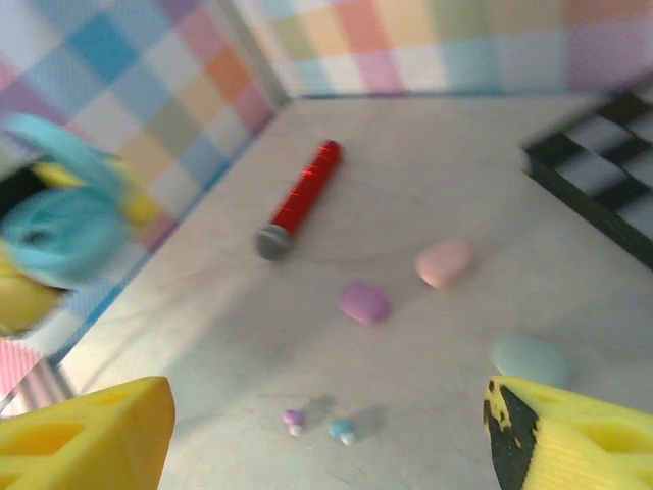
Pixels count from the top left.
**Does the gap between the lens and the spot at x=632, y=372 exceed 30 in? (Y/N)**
N

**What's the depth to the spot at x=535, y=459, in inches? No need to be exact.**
3

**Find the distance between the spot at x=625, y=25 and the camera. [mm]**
456

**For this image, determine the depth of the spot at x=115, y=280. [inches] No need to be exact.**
31

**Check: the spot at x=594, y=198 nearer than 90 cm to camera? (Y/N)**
Y

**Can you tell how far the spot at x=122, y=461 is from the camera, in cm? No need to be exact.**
7

